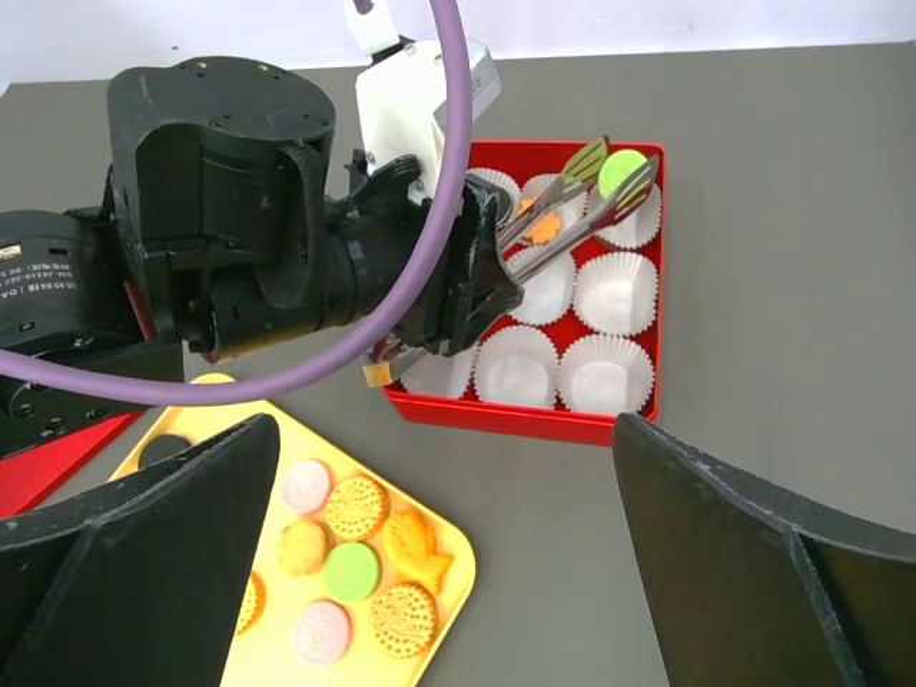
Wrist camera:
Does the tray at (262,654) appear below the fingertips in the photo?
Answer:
yes
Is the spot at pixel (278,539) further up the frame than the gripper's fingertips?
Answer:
no
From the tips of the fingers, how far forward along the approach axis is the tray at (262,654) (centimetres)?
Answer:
about 0.9 centimetres
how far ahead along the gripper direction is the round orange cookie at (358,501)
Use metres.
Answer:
about 0.106 metres
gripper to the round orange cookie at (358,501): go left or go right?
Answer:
left
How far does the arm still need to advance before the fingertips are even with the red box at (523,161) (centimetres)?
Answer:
about 38.4 centimetres
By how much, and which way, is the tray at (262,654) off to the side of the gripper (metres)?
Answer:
0.138 metres left
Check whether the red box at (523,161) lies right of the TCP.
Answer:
yes
